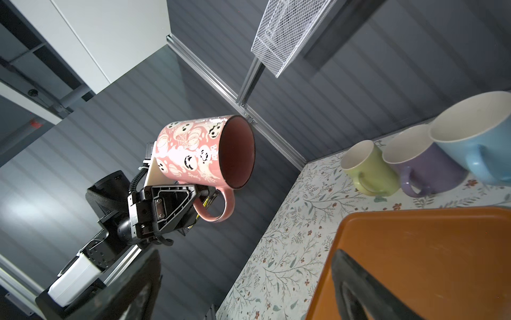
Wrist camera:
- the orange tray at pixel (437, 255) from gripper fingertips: 33cm.
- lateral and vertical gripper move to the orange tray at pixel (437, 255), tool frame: 28cm right, 15cm down.
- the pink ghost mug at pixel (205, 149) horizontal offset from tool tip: 5cm left.
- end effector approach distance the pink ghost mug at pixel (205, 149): 13cm.
